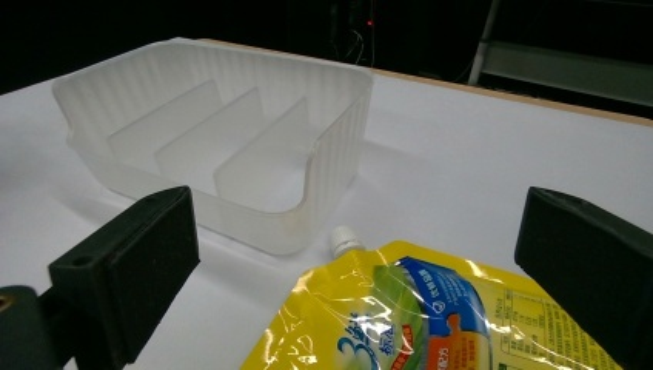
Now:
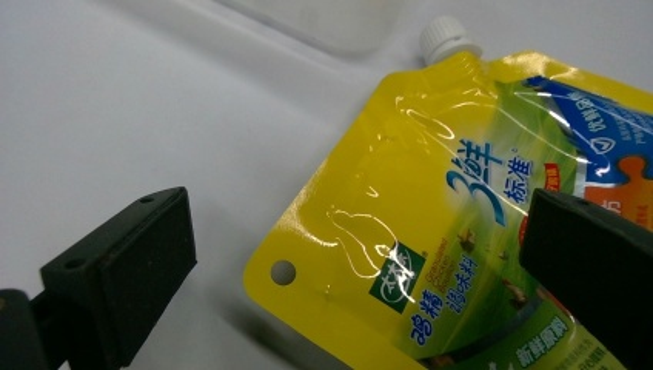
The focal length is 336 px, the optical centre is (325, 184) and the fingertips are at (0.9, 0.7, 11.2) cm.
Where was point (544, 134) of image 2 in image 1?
[401, 303]
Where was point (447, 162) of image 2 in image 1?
[341, 331]
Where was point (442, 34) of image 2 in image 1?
[340, 239]
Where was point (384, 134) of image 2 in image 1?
[299, 317]
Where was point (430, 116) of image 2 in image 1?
[330, 299]
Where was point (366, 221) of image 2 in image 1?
out of view
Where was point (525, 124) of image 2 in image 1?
[390, 296]
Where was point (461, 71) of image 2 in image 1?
[351, 263]
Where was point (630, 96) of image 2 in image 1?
[457, 267]
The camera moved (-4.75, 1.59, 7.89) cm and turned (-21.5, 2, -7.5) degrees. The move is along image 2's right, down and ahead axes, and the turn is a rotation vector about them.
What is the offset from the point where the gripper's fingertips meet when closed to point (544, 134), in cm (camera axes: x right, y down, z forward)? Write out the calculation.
In image 1: (401, 303)
Lens distortion: small
Without the rotation = (401, 303) rotated by (21.5, -2, 7.5) degrees = (377, 180)
Parallax in x = 377 − 544 = -167 px
Pixels from centre = 377 − 325 = 52 px
Depth = (focal length × move right − pixels from centre × move ahead) / parallax = (336 × (-4.75) − 52 × 7.89) / (-167) = (-1596 − 410.28) / (-167) = -2006.28 / (-167) = 12.0 cm
Right of the camera = (x − centre x) × depth / focal length = (544 − 325) × 12.0 / 336 = 7.8 cm
Down from the camera = (y − centre y) × depth / focal length = (134 − 184) × 12.0 / 336 = -1.8 cm
From the fingertips = (right, down, depth) − fingertips = (7.8, -1.8, 12.0) − (0.9, 0.7, 11.2) = (6.9, -2.5, 0.8) cm
Between the fingers? no
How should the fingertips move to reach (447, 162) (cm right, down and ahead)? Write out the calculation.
In image 1: (341, 331)
Lens distortion: small
Without the rotation = (341, 331) rotated by (21.5, -2, 7.5) degrees = (318, 197)
Parallax in x = 318 − 447 = -129 px
Pixels from centre = 318 − 325 = -7 px
Depth = (focal length × move right − pixels from centre × move ahead) / parallax = (336 × (-4.75) − (-7) × 7.89) / (-129) = (-1596 − (-55.23)) / (-129) = -1540.77 / (-129) = 11.9 cm
Right of the camera = (x − centre x) × depth / focal length = (447 − 325) × 11.9 / 336 = 4.3 cm
Down from the camera = (y − centre y) × depth / focal length = (162 − 184) × 11.9 / 336 = -0.8 cm
From the fingertips = (right, down, depth) − fingertips = (4.3, -0.8, 11.9) − (0.9, 0.7, 11.2) = (3.4, -1.5, 0.7) cm
Between the fingers? maybe
